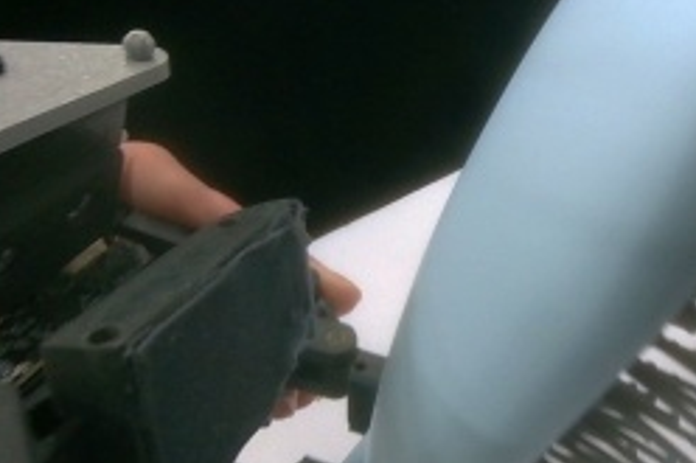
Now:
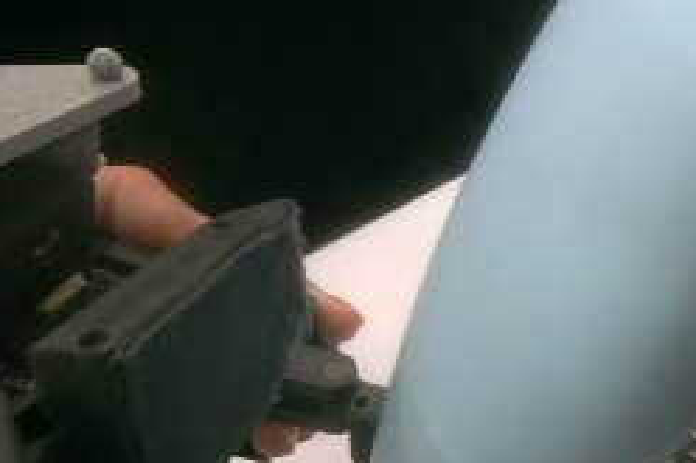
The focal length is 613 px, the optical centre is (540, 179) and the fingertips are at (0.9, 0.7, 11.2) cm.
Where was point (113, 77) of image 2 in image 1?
[146, 57]
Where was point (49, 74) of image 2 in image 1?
[89, 52]
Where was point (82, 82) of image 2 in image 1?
[118, 61]
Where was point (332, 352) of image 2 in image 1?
[333, 321]
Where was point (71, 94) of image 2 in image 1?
[108, 71]
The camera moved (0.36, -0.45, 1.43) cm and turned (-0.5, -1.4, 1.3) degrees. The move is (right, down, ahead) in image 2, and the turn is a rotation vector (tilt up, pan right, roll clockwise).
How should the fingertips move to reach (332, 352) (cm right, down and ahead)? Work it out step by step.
Match in image 1: (333, 321)
Lens distortion: small
With the camera's turn undone = (333, 321) rotated by (0.5, 1.4, -1.3) degrees = (353, 319)
Disparity in y = 319 - 352 = -33 px
Pixels from centre = 319 - 179 = 140 px
Depth = (focal length * move down - pixels from centre * move ahead) / disparity = (613 * (-0.45) - 140 * 1.43) / (-33) = (-275.85 - 200.2) / (-33) = -476.05 / (-33) = 14.4 cm
Right of the camera = (x - centre x) * depth / focal length = (332 - 540) * 14.4 / 613 = -4.9 cm
Down from the camera = (y - centre y) * depth / focal length = (352 - 179) * 14.4 / 613 = 4.1 cm
From the fingertips = (right, down, depth) - fingertips = (-4.9, 4.1, 14.4) - (0.9, 0.7, 11.2) = (-5.8, 3.4, 3.2) cm
Would closing now pinch that exact spot? no
